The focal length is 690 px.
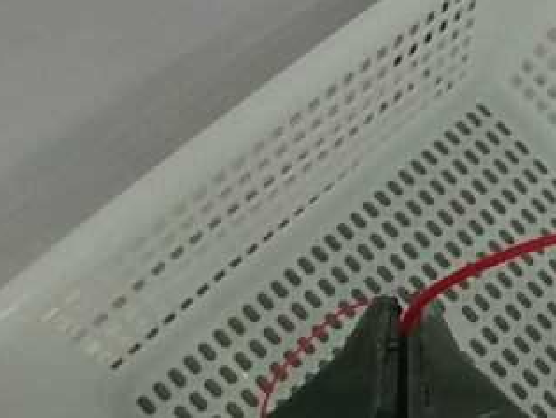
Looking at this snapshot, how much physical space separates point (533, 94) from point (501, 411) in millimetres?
342

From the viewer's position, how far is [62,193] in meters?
0.372

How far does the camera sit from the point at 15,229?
0.370 m

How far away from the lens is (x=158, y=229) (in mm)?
294

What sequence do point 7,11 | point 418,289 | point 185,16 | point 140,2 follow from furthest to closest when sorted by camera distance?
point 418,289 > point 185,16 > point 140,2 > point 7,11

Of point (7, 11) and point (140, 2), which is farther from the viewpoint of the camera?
point (140, 2)

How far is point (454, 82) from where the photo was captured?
0.389 metres

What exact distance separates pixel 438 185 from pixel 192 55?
15.1 centimetres

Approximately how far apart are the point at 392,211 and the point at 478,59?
0.330 feet

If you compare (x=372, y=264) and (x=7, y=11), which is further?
(x=372, y=264)

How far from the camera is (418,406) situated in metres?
0.085

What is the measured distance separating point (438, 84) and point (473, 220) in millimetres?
79

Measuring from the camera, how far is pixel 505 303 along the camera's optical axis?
367 mm

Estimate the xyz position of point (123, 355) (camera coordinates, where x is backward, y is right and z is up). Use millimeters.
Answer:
(-340, -71, -69)

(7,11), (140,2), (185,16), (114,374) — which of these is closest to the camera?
(7,11)

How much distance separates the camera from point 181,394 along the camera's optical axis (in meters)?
0.354

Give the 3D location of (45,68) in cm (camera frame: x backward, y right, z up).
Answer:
(-28.5, -8.8, 5.4)

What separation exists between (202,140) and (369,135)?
10.9 cm

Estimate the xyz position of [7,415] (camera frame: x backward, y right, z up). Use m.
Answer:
(-0.271, -0.097, -0.076)

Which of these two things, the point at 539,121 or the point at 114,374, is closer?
the point at 114,374

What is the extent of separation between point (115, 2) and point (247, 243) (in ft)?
0.431

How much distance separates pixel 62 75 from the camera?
0.295 m

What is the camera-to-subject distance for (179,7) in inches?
12.17
